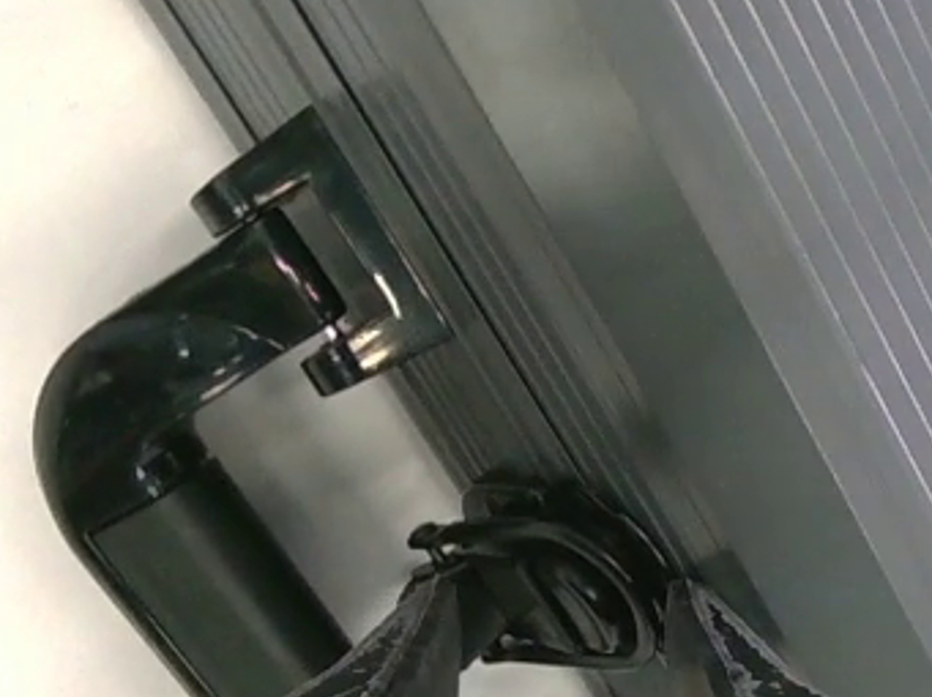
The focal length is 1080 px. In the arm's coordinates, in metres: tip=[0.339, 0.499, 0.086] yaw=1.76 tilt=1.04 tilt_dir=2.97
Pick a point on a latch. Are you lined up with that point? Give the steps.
Latch: pixel (526, 537)
Going straight down, the gripper lands at: (531, 601)
Offset right in the picture ≈ -0.001 m
Offset up in the picture ≈ 0.009 m
Picture right, in the arm's axes = (cos(yaw), sin(yaw)) = (cos(1.76), sin(1.76)) = (-0.188, 0.982)
Picture up, in the arm's axes = (-sin(yaw), cos(yaw)) = (-0.982, -0.188)
Move = offset right × picture right + offset up × picture up = -0.001 × (-0.188, 0.982) + 0.009 × (-0.982, -0.188) = (-0.009, -0.003) m
Goal = tip + move = (0.339, 0.499) + (-0.009, -0.003) = (0.330, 0.496) m
Length of the move = √((-0.009)² + (-0.003)²) = 0.009 m
Lined up (within 0.02 m)? 0.009 < 0.02, so yes
